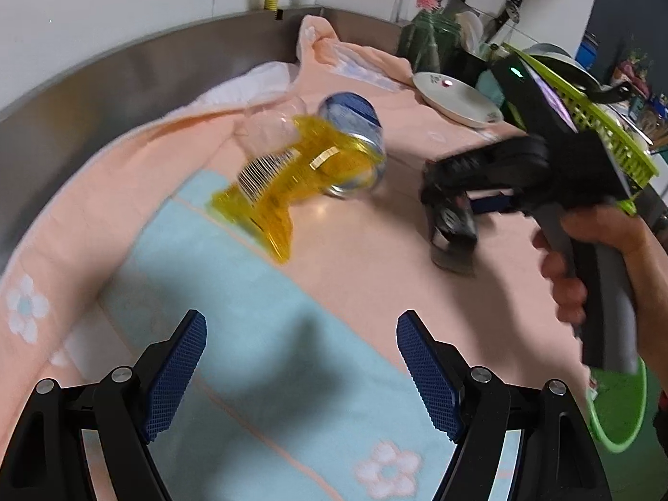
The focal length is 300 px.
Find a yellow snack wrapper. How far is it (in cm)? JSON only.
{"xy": [327, 156], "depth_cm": 18.8}
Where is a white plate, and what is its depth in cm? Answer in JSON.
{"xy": [449, 96], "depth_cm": 48.1}
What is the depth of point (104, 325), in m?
0.155
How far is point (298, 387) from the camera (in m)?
0.153
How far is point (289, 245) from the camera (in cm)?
21.1
